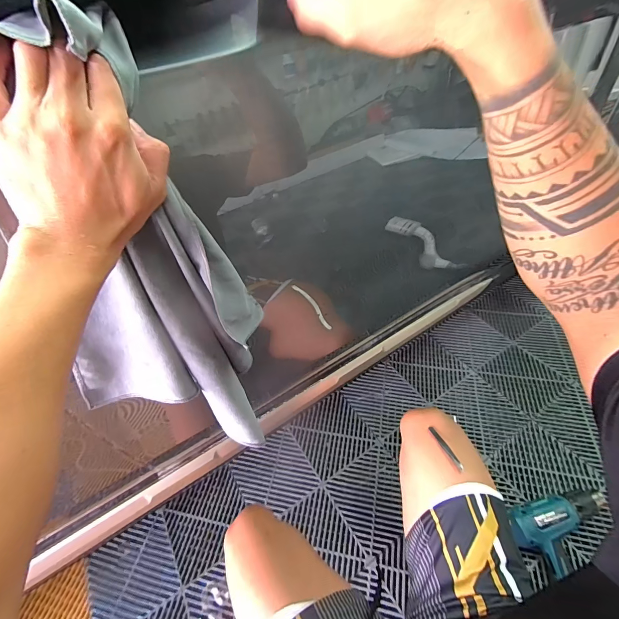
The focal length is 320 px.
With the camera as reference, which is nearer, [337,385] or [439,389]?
[337,385]

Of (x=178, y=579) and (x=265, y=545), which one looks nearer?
(x=265, y=545)

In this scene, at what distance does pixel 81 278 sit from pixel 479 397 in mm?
1121

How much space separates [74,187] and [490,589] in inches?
25.64

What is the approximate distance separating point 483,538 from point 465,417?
1.818ft

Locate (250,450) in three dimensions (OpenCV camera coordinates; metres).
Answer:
(-0.181, 0.434, 0.983)

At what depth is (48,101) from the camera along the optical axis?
0.601 ft

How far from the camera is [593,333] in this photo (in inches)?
8.84

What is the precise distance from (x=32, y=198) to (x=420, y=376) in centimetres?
110.0

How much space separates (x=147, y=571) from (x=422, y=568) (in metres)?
0.716

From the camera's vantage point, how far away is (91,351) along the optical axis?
297mm

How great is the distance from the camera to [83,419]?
0.676 m

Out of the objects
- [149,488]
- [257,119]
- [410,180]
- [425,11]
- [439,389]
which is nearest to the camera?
[425,11]

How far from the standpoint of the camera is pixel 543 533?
2.291ft

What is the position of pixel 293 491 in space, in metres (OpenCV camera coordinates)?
(-0.044, 0.507, 0.890)

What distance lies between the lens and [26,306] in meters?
0.187

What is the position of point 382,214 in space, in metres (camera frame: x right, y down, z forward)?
(0.354, -0.461, 1.552)

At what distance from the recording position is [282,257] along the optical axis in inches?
63.24

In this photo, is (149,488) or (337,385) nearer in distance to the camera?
(149,488)

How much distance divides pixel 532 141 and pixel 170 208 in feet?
0.813

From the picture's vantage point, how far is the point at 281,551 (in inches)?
22.08

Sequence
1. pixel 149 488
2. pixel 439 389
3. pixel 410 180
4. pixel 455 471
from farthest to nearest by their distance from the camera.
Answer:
1. pixel 410 180
2. pixel 439 389
3. pixel 149 488
4. pixel 455 471

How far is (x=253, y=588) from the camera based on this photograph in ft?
1.681
